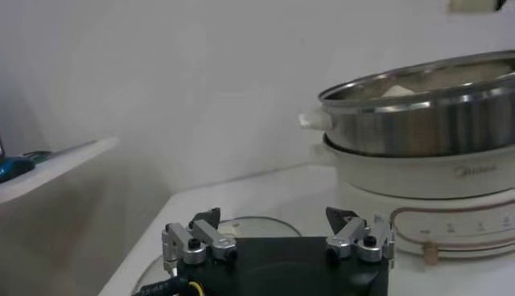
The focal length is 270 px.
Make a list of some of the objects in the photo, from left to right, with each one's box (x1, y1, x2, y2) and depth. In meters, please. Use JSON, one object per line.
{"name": "blue object", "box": [0, 157, 35, 183], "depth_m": 0.438}
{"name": "white electric cooker", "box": [299, 51, 515, 264], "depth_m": 0.284}
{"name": "stainless steel steamer pot", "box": [319, 51, 515, 158], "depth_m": 0.261}
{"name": "white food piece", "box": [382, 85, 414, 97], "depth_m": 0.458}

